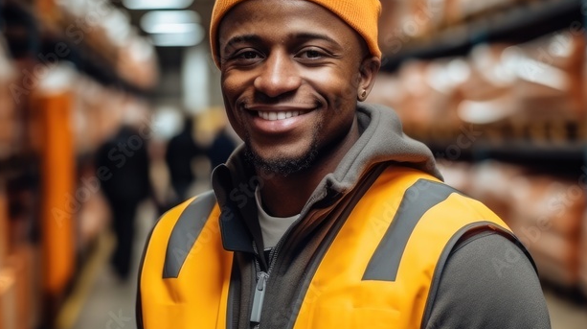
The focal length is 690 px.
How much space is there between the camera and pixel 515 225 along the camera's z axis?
6411 mm

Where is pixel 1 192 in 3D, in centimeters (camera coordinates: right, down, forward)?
(-208, 20, 499)

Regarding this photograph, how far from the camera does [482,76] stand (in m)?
6.86

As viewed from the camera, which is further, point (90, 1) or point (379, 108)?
point (90, 1)

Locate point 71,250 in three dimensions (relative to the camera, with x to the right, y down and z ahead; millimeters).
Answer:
(-2367, 919, 7451)

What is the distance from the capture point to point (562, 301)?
5882 millimetres

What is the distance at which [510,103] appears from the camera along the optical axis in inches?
251

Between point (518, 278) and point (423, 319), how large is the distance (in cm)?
22

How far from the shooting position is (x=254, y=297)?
5.33ft

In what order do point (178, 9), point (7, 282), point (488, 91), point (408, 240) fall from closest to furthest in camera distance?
1. point (408, 240)
2. point (7, 282)
3. point (488, 91)
4. point (178, 9)

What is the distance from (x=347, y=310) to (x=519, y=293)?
364 millimetres

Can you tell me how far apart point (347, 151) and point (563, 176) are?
17.4ft

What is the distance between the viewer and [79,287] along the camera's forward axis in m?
8.08

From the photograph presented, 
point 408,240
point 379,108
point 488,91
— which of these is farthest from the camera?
point 488,91

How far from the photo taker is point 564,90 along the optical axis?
5.53 metres

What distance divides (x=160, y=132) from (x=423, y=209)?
26.9 metres

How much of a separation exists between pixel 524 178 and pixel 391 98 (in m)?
3.19

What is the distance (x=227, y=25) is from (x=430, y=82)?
6567 mm

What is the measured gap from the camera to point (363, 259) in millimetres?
1542

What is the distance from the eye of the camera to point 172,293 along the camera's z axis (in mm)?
1738

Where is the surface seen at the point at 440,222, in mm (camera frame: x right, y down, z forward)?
(325, 126, 1509)

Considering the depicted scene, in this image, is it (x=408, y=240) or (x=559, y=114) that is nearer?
(x=408, y=240)

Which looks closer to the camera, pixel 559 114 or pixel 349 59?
pixel 349 59
